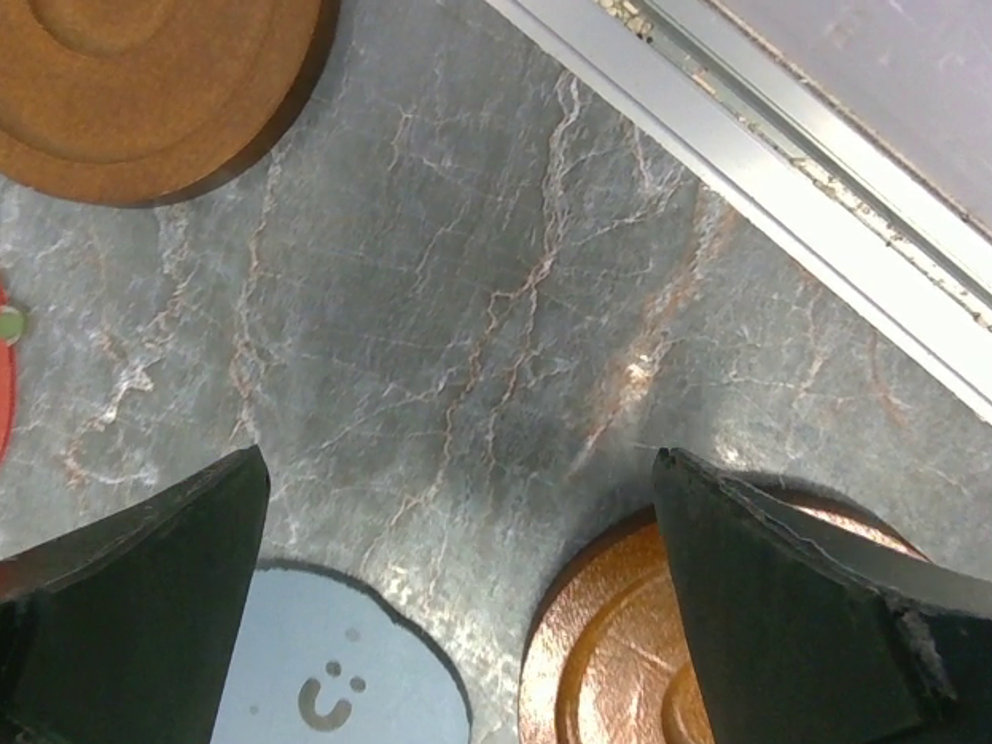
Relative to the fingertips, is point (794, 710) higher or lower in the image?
Lower.
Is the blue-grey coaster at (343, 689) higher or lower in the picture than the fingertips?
Lower.
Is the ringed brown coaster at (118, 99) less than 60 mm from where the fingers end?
No.
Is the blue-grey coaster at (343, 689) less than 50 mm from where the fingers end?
No.
